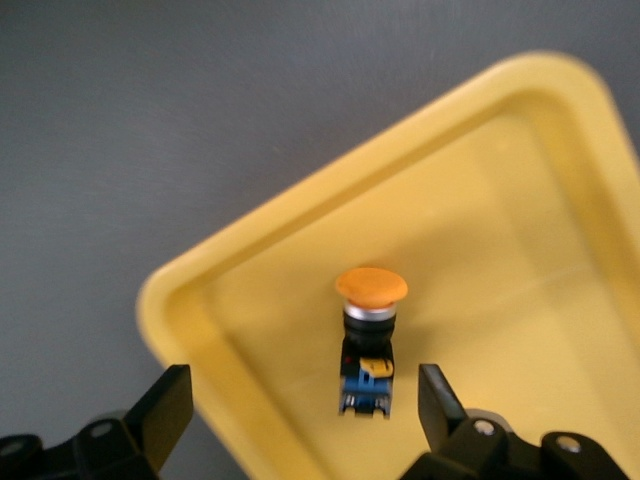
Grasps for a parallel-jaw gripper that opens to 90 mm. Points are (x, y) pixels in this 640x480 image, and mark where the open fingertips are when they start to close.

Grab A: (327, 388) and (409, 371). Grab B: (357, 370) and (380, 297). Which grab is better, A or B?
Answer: A

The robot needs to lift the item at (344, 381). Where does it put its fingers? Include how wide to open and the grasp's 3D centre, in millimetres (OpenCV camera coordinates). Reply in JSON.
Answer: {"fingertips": [[326, 333], [411, 337]], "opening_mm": 51, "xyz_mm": [27, 56, 230]}

